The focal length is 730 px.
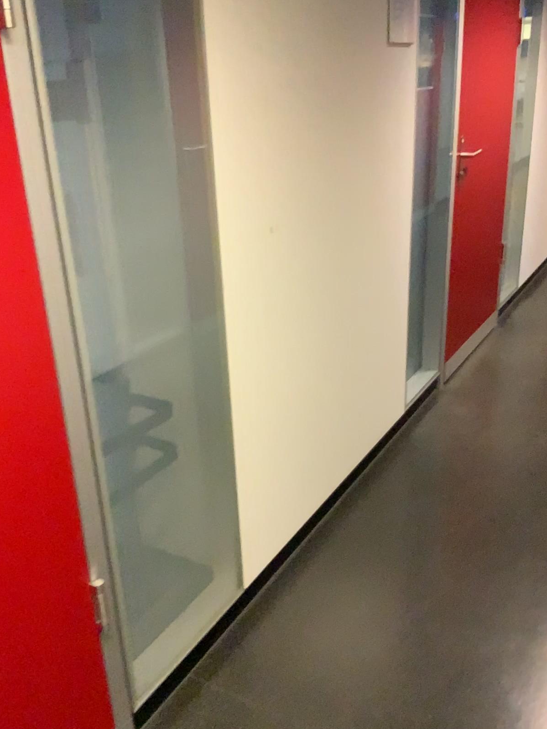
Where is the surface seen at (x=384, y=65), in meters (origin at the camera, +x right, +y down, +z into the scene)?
(0.35, -0.95, 2.31)

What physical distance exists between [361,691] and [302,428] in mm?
755

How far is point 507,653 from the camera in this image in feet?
6.22

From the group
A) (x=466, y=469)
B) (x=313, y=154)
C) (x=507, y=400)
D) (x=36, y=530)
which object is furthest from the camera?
(x=507, y=400)

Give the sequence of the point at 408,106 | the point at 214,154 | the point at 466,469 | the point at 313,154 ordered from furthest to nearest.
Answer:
the point at 466,469, the point at 408,106, the point at 313,154, the point at 214,154

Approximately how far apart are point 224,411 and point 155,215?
0.57m

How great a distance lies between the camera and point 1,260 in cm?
117

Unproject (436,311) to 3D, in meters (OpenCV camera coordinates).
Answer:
(0.72, -0.23, 3.20)

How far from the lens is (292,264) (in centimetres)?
200

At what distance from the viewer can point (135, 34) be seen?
1360 mm

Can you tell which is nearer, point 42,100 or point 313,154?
point 42,100

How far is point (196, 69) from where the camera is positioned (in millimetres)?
1563

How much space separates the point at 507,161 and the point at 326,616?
2868 millimetres

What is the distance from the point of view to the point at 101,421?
56.2 inches

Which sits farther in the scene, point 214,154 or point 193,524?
point 193,524

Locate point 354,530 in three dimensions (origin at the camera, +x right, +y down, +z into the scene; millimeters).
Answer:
(269, 554, 2436)

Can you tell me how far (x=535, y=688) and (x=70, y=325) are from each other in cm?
141

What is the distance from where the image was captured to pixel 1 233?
1.16 m

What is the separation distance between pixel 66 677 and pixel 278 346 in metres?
0.97

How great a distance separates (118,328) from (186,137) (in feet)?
1.61

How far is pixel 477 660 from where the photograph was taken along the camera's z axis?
6.17ft

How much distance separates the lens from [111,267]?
55.9 inches

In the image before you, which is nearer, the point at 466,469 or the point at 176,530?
the point at 176,530
